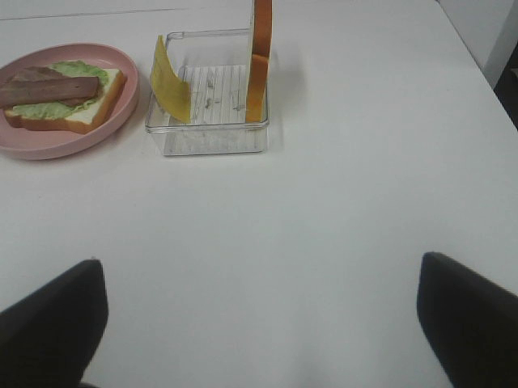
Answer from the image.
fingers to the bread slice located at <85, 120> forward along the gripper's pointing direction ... 38 centimeters.
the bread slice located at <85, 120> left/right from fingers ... 20 centimeters left.
